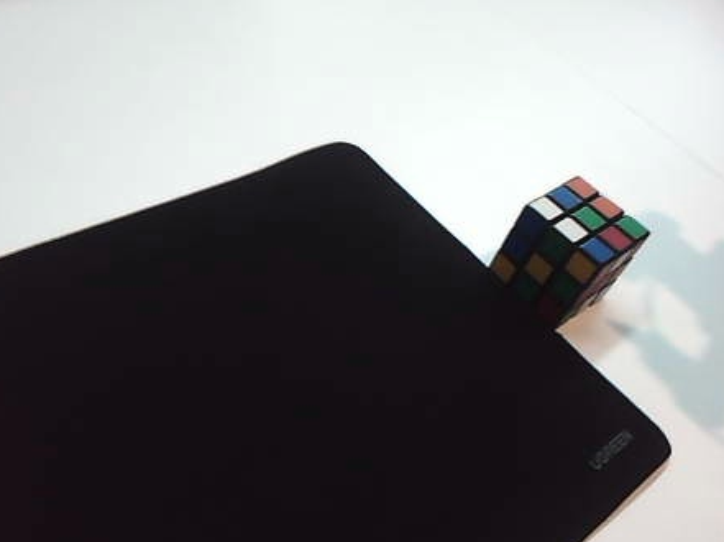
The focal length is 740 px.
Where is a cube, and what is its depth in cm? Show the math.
Position in the image: (570, 243)
Opposite edges: (525, 301), (606, 197)
Size in the image = √((606 - 525)² + (301 - 197)²) = 132 px
True size ≈ 7.8 cm
Depth = focal length × true size / size in the image = 740 × 7.8 / 132 = 43.7 cm
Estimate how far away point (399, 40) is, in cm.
62.4
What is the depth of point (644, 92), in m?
0.674
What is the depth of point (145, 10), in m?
0.555
